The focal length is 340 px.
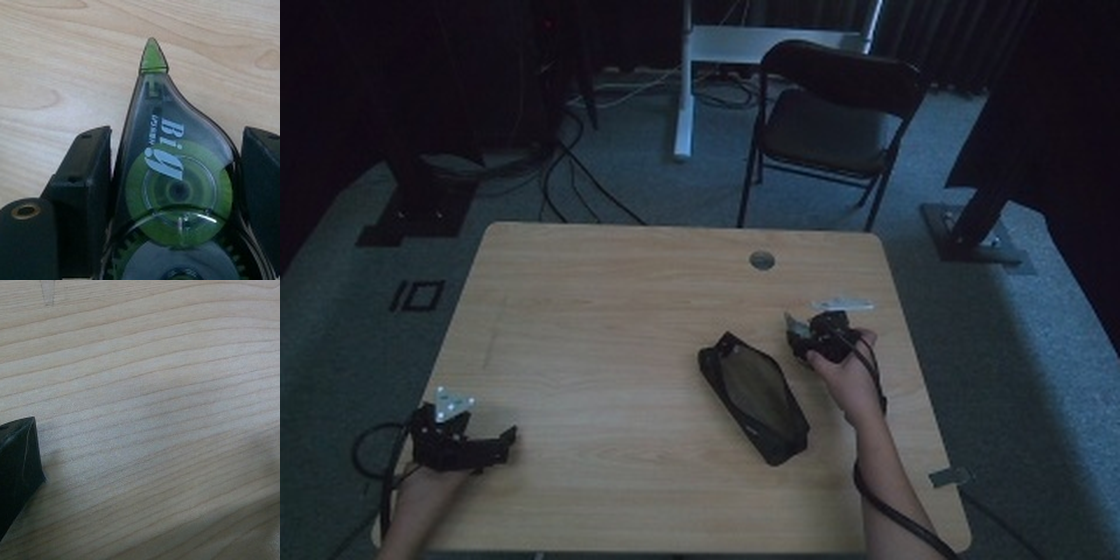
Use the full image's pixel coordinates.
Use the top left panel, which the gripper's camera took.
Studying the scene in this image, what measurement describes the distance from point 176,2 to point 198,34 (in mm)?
28

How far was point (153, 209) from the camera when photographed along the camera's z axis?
0.08m

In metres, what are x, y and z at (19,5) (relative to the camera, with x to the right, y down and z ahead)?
(-0.070, -0.078, 0.196)

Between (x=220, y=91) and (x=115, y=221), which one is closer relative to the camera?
(x=115, y=221)

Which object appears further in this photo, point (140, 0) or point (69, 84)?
point (140, 0)

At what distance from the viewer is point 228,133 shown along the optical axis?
150 millimetres

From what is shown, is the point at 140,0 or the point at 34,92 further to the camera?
the point at 140,0

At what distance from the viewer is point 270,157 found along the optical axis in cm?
8.2

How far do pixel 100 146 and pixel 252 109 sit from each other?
0.09m

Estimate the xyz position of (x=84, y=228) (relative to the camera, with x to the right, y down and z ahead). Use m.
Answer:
(-0.012, 0.019, 0.072)

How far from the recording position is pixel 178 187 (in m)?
0.08

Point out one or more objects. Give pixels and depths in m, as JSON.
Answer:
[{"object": "correction tape dispenser", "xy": [175, 210], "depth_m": 0.081}]

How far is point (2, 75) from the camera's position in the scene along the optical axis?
171mm

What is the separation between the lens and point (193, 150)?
0.283 feet

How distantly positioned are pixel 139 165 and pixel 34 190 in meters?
0.07

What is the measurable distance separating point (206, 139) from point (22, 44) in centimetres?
13.3

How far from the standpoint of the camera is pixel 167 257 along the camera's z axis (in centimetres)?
7.8

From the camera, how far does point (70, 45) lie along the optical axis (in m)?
0.18
